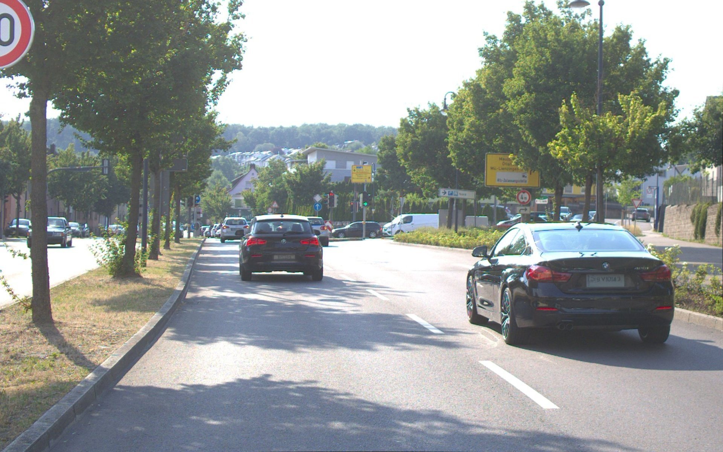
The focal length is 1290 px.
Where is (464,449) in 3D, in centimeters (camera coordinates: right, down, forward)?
(68, 145, 831)

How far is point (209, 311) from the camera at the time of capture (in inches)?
764

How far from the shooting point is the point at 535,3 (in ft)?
150

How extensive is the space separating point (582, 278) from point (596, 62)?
23017mm

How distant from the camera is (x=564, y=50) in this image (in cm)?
3572

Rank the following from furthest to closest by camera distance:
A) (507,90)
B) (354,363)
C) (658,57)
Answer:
1. (507,90)
2. (658,57)
3. (354,363)

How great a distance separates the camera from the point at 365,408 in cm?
989

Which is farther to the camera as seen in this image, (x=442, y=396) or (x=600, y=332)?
(x=600, y=332)

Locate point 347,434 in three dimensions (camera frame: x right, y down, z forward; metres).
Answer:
(-0.08, 1.44, 8.80)

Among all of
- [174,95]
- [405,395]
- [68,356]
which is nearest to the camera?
[405,395]

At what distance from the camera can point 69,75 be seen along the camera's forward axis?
14.0 metres

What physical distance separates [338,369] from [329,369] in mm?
86

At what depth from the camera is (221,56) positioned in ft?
84.2

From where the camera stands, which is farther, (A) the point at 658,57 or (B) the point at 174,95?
(A) the point at 658,57

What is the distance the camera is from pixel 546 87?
3568cm

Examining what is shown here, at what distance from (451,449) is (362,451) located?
566mm

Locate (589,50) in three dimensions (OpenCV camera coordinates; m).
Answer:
(6.47, -4.77, 36.26)

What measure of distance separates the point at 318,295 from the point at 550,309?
10050mm

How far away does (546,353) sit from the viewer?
13.9 meters

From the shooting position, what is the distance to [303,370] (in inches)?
482

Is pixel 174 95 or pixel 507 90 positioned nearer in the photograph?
pixel 174 95

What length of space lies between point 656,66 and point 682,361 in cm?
2368

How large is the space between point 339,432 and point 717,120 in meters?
61.0
